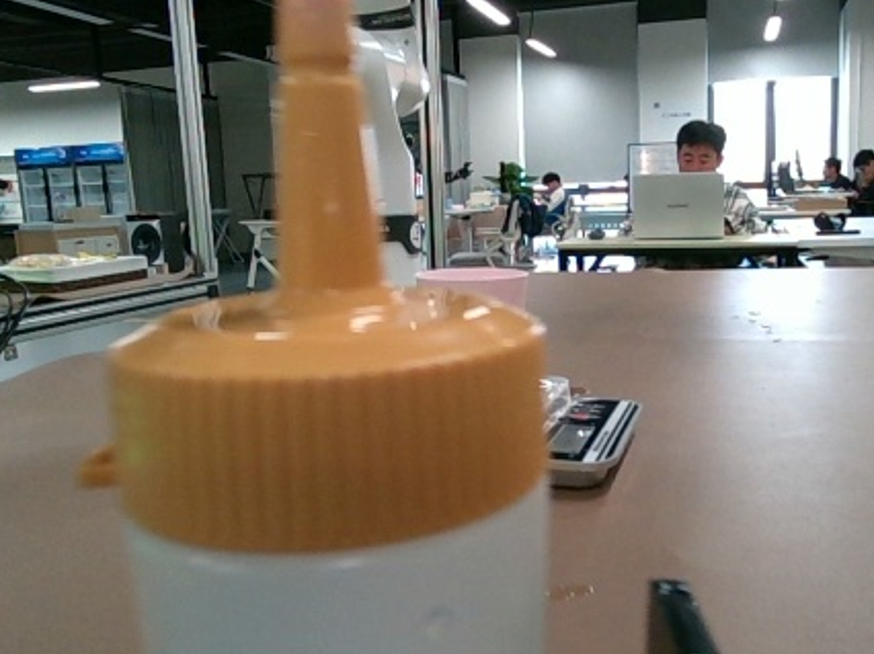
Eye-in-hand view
Is the scale near [587, 435] located at the right of the gripper, in this picture?
a: Yes b: No
a
I want to know the distance between the gripper fingertips and the bottle near [329, 456].
a: 22.4 cm b: 10.3 cm c: 4.7 cm d: 49.0 cm
b
How far is the scale near [587, 435] in front of your fingers, counting only the direction they point?
a: 18.6 cm b: 33.7 cm c: 61.1 cm
b
